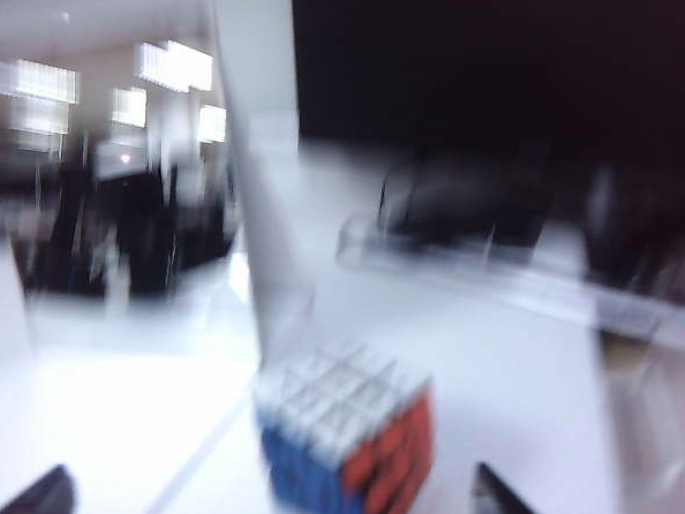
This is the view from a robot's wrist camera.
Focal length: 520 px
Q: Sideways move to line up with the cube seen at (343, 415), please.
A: 15 millimeters right
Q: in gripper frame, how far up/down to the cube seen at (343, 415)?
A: 78 millimeters down
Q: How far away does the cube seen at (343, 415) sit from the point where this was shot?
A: 208 millimeters
